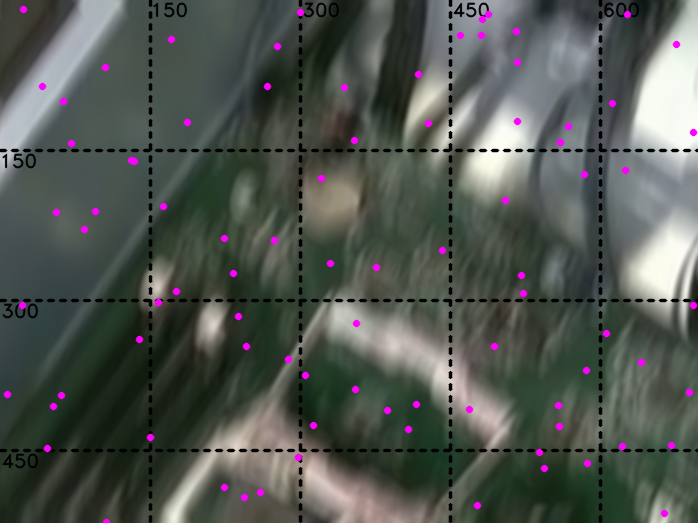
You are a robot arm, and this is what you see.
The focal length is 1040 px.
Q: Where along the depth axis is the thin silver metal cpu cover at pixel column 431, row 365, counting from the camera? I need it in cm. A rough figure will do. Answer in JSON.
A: {"result_cm": 28}
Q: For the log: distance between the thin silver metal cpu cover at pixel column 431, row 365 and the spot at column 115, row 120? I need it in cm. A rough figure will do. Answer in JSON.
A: {"result_cm": 10}
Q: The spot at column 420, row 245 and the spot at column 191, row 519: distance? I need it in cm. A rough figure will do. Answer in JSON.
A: {"result_cm": 11}
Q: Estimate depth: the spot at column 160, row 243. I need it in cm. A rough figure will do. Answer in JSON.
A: {"result_cm": 33}
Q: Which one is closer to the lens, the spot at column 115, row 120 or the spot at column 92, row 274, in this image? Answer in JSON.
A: {"result": "spot at column 115, row 120"}
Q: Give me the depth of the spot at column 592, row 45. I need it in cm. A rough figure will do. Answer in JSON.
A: {"result_cm": 35}
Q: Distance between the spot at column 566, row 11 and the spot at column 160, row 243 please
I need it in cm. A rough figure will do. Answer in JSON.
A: {"result_cm": 15}
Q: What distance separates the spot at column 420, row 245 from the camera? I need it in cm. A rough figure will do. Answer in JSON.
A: {"result_cm": 33}
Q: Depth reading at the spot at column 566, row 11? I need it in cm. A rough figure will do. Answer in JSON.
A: {"result_cm": 33}
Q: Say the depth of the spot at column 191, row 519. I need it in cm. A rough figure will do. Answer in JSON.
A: {"result_cm": 31}
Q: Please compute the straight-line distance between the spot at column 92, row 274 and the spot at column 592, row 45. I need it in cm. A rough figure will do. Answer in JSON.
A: {"result_cm": 18}
